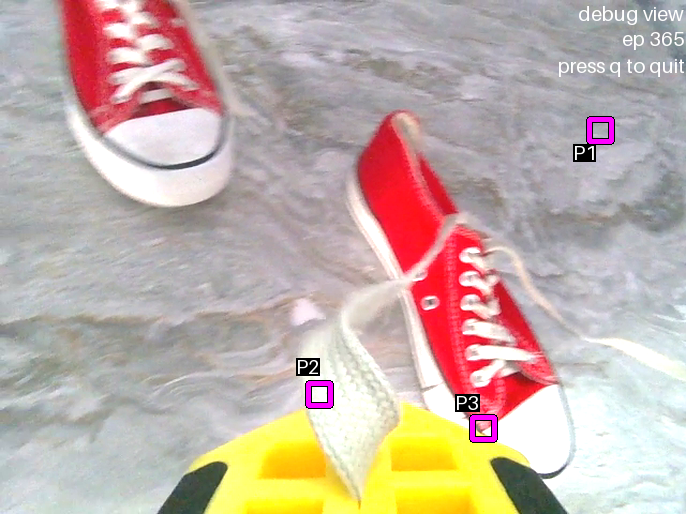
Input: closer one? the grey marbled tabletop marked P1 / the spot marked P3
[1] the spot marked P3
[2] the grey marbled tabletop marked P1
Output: 1
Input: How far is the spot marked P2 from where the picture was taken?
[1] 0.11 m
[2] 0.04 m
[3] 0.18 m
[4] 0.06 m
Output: 4
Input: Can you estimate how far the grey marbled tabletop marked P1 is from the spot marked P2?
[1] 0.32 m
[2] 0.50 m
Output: 2
